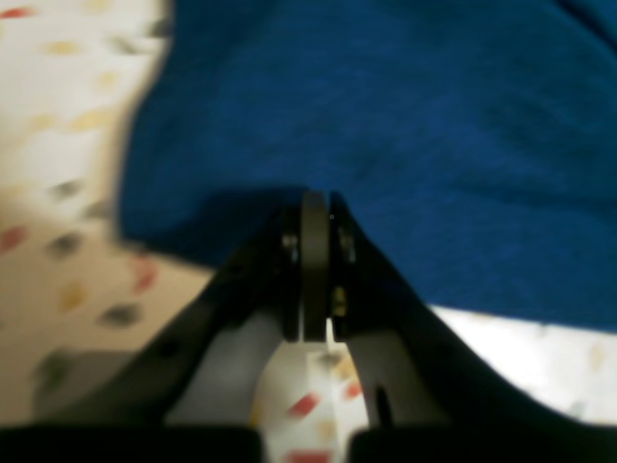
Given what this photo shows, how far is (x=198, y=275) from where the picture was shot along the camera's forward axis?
0.389 ft

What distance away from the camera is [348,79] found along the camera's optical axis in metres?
0.128

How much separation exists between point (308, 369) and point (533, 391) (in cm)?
8.3

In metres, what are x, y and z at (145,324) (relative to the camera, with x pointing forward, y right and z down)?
(0.116, -0.054, 0.031)

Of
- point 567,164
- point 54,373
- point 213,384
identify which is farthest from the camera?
point 567,164

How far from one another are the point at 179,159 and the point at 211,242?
0.032m

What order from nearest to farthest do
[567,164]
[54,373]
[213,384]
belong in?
[213,384], [54,373], [567,164]

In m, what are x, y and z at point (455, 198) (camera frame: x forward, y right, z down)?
(0.130, 0.055, -0.012)

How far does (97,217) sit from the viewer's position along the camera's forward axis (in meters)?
0.119

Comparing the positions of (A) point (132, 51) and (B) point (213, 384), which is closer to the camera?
(B) point (213, 384)

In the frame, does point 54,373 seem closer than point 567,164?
Yes

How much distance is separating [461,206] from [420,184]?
0.018m

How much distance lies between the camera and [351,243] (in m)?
0.091

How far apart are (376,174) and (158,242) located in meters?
0.080

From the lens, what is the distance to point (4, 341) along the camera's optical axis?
0.364ft

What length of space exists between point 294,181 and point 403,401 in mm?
82

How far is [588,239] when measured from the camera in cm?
13.4

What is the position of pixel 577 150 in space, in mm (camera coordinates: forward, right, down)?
(134, 104, -32)

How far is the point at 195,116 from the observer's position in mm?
125

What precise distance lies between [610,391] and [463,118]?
0.379 ft

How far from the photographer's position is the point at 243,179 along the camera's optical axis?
4.91 inches

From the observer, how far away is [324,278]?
0.096m
